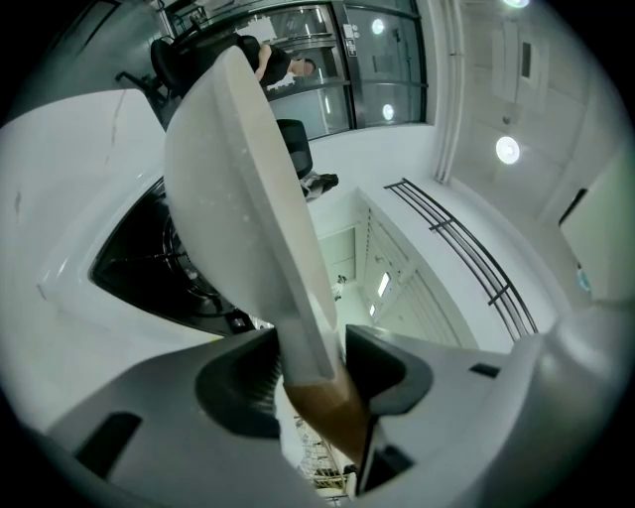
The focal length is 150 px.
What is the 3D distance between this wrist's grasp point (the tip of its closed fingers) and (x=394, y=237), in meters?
2.768

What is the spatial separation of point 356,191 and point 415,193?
1324 mm

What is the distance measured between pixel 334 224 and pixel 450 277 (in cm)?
273.9

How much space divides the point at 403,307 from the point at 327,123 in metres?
4.277

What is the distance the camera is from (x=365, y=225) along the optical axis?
397.9cm

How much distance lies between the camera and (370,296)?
18.879 feet

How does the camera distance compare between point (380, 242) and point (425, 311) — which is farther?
point (380, 242)

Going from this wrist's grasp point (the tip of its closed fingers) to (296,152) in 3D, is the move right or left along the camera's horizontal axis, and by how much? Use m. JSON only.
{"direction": "left", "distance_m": 0.115}

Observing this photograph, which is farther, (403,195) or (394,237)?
(403,195)

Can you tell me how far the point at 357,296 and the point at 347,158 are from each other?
18.260 ft

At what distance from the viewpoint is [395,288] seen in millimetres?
3213

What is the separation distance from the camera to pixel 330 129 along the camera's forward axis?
230.5cm

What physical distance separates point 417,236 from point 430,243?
8.78 inches

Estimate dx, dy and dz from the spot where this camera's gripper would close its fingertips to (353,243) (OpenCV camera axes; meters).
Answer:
(1.215, -0.387, 4.569)

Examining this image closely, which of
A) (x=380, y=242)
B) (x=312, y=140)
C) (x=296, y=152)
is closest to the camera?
(x=296, y=152)

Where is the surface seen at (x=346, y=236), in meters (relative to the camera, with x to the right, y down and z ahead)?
(0.928, -0.515, 4.350)

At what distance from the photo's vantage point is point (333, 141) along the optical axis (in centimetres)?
227.6

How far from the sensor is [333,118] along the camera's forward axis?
216.5cm

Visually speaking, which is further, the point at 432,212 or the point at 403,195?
the point at 403,195

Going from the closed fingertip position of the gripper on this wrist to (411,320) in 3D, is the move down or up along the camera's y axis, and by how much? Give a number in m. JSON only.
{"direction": "down", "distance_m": 1.524}

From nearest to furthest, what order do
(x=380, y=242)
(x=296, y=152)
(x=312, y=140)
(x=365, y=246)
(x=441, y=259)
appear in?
(x=296, y=152), (x=441, y=259), (x=312, y=140), (x=380, y=242), (x=365, y=246)

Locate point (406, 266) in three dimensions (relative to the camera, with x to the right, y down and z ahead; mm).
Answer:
(1592, 218, 2386)

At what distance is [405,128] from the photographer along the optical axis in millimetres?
2229

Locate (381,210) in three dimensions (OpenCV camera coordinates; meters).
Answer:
(1.215, -0.795, 2.565)

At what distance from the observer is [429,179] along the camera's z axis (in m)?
3.163

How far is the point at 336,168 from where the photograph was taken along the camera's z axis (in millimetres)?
2670

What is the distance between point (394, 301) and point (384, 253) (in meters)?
1.342
